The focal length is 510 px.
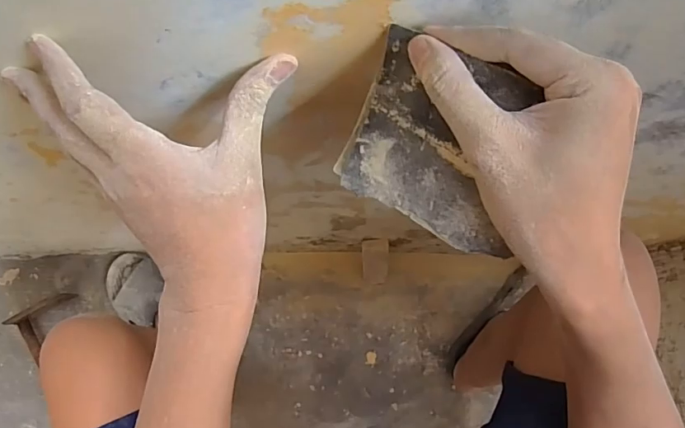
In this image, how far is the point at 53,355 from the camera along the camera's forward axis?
310mm

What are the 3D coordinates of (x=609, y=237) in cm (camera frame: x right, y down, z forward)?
(11.3, 0.6, 19.4)

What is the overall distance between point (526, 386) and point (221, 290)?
0.963 ft

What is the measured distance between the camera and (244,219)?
257 mm

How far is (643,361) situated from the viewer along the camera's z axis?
0.22 meters

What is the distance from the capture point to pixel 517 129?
0.20 meters

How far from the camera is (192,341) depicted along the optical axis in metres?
0.25

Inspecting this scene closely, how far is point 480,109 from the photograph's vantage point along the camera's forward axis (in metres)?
0.20

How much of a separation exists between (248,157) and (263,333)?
61.8 centimetres

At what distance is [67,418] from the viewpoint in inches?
11.46

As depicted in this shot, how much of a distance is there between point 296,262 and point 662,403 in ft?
2.15

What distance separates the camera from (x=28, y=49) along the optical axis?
8.55 inches

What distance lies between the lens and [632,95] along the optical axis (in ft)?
0.58

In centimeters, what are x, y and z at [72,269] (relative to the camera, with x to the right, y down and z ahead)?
(-48.8, 8.2, 82.6)

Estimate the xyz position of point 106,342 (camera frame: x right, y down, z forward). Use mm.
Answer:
(-164, 84, 316)

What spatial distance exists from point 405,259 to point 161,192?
0.67 meters
